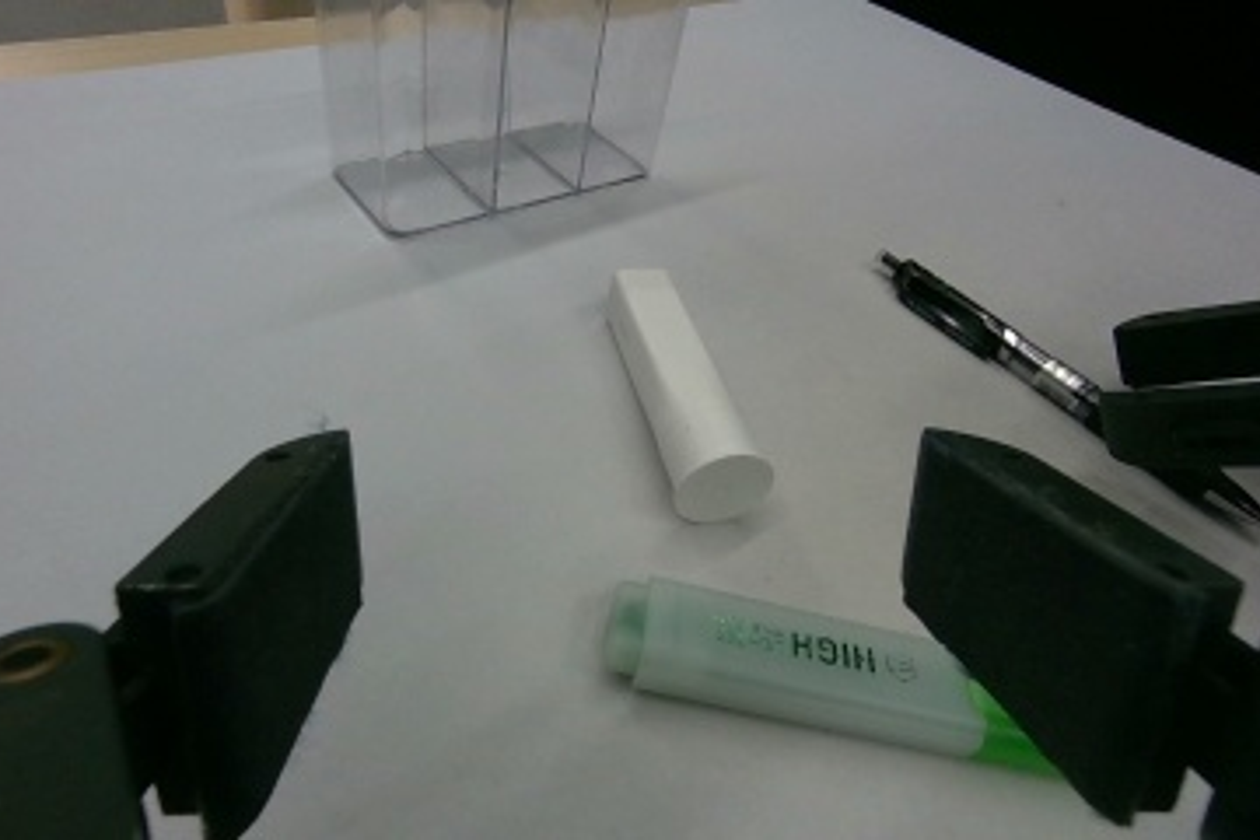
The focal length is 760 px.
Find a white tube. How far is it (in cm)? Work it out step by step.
Pixel: (719, 474)
Opposite edges: (644, 412), (715, 374)
Size in the image = sqrt((715 - 644)^2 + (412 - 374)^2) = 81 px
True size: about 2.2 cm
Depth = focal length * true size / size in the image = 760 * 2.2 / 81 = 20.6 cm
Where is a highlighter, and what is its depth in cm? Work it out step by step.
Pixel: (740, 656)
Opposite edges: (825, 726), (847, 623)
Size in the image = sqrt((847 - 825)^2 + (726 - 623)^2) = 105 px
True size: about 2.3 cm
Depth = focal length * true size / size in the image = 760 * 2.3 / 105 = 16.6 cm
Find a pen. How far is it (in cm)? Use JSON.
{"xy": [985, 334], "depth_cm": 27.2}
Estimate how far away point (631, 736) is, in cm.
16.2
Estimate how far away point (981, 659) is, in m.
0.086
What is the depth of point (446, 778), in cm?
15.1
